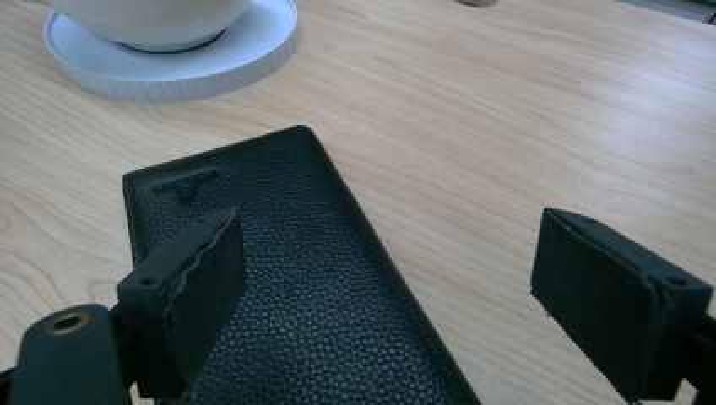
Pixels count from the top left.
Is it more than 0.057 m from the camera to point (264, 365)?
Yep.

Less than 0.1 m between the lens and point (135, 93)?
Nope.

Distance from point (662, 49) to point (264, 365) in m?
0.388 m.

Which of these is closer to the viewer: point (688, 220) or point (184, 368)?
Point (184, 368).

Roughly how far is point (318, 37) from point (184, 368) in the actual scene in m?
0.269 m.

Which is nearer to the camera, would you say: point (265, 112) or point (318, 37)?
Point (265, 112).

